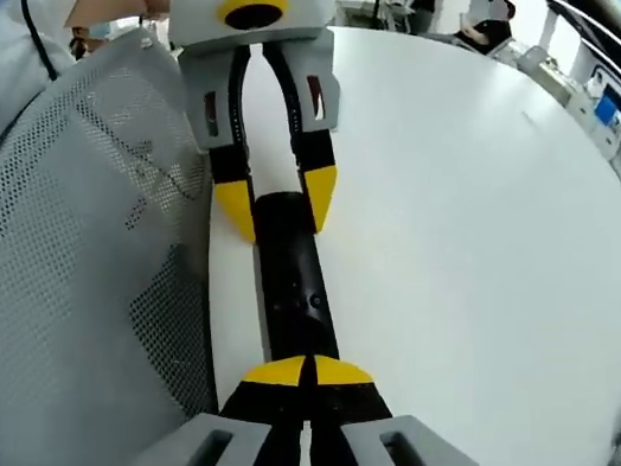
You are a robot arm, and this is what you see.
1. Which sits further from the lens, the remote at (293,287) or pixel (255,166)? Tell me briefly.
Farther: pixel (255,166)
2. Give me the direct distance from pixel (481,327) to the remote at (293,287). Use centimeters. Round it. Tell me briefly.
About 14 cm.
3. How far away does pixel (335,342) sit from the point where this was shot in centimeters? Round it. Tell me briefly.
About 14 cm from the camera.
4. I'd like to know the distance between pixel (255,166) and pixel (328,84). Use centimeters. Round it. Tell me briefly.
Looks like 12 cm.
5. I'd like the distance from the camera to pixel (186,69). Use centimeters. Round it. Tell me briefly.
11 cm from the camera.
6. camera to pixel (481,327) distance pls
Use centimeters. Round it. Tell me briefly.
It's 15 cm away.
